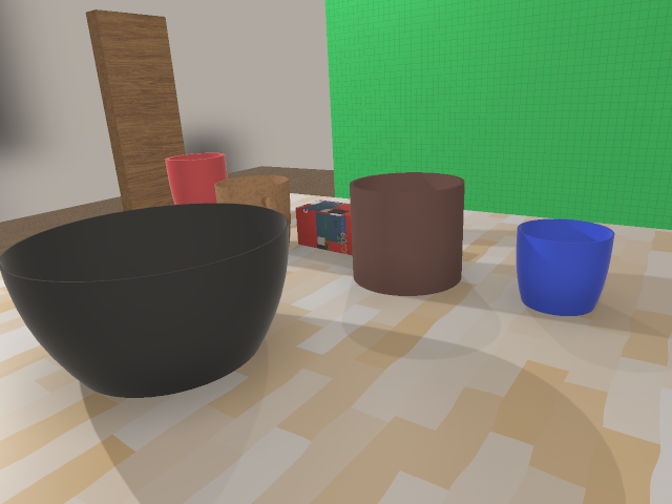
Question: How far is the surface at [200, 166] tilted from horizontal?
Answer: 90 degrees

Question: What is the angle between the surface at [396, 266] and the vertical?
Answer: 0 degrees

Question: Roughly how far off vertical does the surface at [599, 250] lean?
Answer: 1 degree

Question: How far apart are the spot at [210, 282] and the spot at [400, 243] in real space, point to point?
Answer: 0.193 meters

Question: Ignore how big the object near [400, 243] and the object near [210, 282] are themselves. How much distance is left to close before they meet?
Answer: 0.083 meters

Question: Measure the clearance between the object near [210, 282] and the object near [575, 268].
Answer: 0.183 meters

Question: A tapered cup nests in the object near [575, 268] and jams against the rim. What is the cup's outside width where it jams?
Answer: 0.067 meters

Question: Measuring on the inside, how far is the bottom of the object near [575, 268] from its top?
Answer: 0.060 meters

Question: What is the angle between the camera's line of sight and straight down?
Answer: 72 degrees

